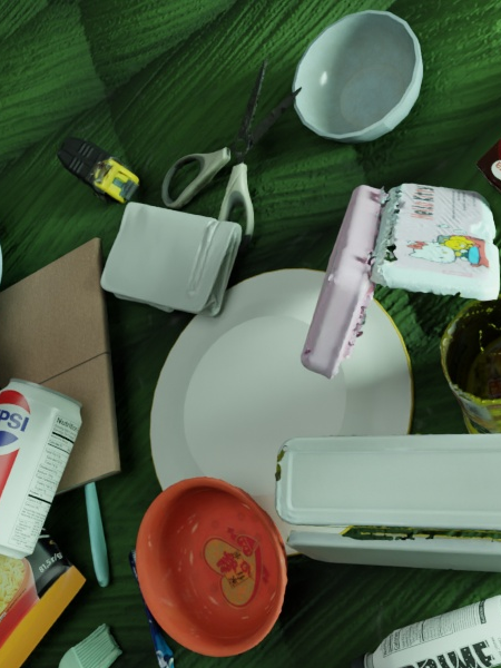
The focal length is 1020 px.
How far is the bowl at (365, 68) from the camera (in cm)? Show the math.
Edge pixels: (359, 11), (359, 143)
Actual span ≈ 10.3 cm
Apparent span = 143 - 11 = 132 px
Distance = focal length × actual span / apparent span = 1020 × 10.3 / 132 = 79.6 cm
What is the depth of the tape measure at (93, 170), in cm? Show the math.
Edge pixels: (61, 143), (133, 196)
Actual span ≈ 7.9 cm
Apparent span = √((133 - 61)² + (196 - 143)²) = 89 px
Distance = focal length × actual span / apparent span = 1020 × 7.9 / 89 = 90.5 cm
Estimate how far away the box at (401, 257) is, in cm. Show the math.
Edge pixels: (320, 290), (499, 290)
Actual span ≈ 12.0 cm
Apparent span = 499 - 320 = 179 px
Distance = focal length × actual span / apparent span = 1020 × 12.0 / 179 = 68.4 cm
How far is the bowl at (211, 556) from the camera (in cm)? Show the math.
Edge pixels: (211, 477), (211, 656)
Actual span ≈ 13.1 cm
Apparent span = 656 - 477 = 179 px
Distance = focal length × actual span / apparent span = 1020 × 13.1 / 179 = 74.6 cm
